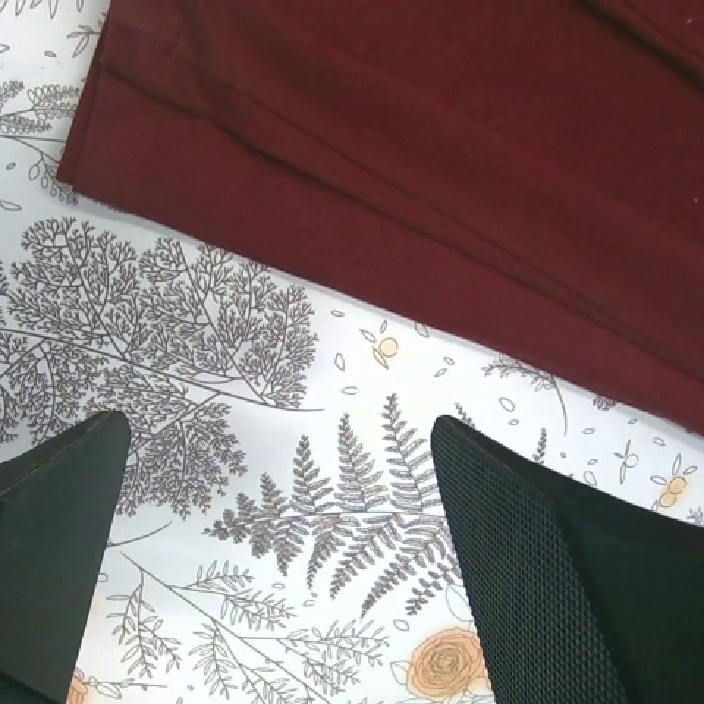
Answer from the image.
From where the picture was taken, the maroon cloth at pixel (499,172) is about 0.202 metres away.
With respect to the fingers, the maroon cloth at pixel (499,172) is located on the right.
